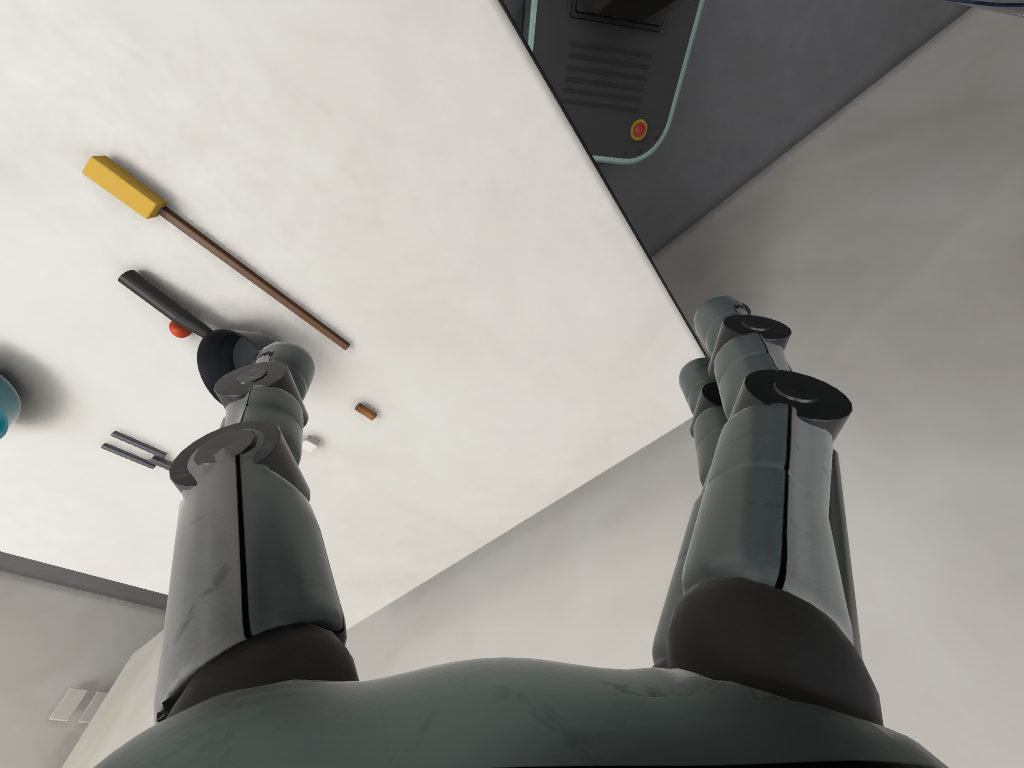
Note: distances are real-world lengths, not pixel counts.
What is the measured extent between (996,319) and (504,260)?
876 mm

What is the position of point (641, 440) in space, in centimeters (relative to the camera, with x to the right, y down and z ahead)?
(26.8, 11.7, 74.4)

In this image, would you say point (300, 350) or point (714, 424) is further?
point (300, 350)

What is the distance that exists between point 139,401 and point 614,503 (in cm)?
93.9

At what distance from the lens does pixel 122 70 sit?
35.1 cm

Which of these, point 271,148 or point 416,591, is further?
point 416,591

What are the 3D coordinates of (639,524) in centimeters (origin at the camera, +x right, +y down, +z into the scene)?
(29.4, 32.4, 82.9)

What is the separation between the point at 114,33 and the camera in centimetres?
33.7

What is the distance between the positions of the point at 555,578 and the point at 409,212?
0.851 meters

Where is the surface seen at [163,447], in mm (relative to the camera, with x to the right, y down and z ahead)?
(-584, 106, 603)

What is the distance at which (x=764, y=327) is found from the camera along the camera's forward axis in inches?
3.74

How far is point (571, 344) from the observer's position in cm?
59.2

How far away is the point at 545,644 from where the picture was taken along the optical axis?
0.804 meters

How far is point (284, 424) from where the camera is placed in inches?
3.54

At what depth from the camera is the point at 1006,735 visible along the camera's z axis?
16.05 inches

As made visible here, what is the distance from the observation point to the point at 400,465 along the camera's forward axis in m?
0.697

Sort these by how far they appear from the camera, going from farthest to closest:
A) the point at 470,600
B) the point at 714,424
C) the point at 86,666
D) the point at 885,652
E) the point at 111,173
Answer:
the point at 86,666 → the point at 470,600 → the point at 885,652 → the point at 111,173 → the point at 714,424

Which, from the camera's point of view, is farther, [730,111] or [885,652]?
[730,111]

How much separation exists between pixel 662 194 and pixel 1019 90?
80.9 centimetres

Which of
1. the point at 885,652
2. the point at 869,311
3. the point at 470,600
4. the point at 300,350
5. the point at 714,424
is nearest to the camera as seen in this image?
the point at 714,424

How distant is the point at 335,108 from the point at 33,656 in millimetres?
3308

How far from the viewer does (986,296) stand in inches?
26.09

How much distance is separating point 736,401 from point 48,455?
3.127 feet
